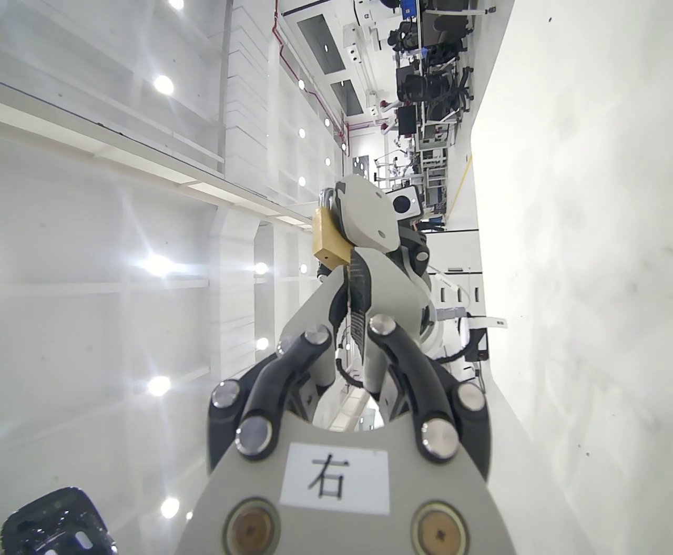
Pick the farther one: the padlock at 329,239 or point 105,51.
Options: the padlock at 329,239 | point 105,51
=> point 105,51
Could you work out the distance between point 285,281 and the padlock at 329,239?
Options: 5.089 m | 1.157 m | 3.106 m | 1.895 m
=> 5.089 m
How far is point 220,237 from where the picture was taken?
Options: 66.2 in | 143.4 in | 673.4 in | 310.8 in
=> 143.4 in
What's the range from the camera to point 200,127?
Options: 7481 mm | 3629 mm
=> 3629 mm
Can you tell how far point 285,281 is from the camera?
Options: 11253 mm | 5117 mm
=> 5117 mm
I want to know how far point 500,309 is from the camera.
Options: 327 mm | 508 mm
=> 508 mm
